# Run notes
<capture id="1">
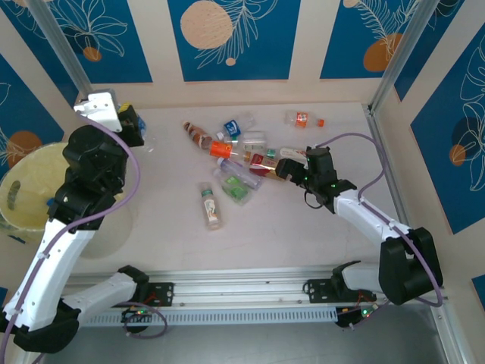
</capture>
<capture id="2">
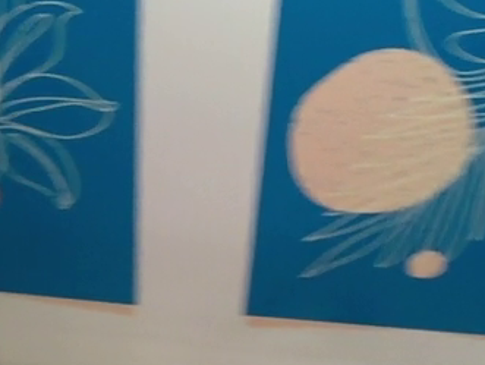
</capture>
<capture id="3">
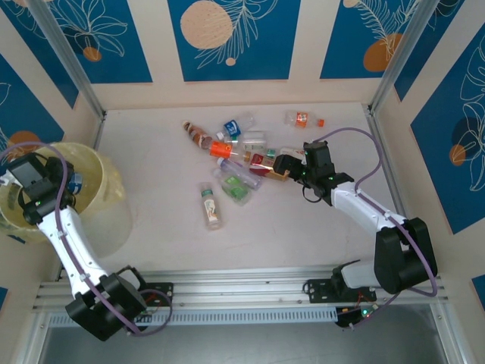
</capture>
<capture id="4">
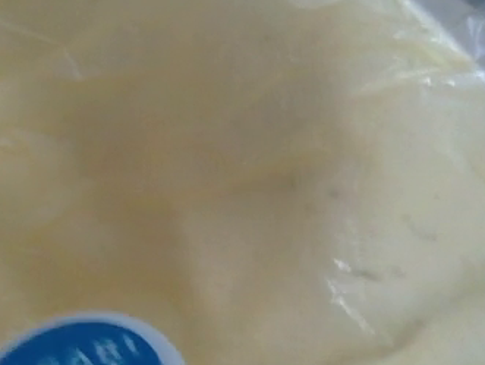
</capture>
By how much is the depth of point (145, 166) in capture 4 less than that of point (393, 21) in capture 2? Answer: 15.0 inches
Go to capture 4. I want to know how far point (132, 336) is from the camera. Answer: 2.6 inches
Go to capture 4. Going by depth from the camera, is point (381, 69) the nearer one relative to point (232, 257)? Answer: yes
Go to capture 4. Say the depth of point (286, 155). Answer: 5.4 inches
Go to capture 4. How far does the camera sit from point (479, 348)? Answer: 5.5 inches
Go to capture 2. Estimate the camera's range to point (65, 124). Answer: 22.3 inches
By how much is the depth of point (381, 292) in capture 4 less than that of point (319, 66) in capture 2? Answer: 15.7 inches
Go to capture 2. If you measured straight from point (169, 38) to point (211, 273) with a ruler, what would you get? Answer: 10.3 inches
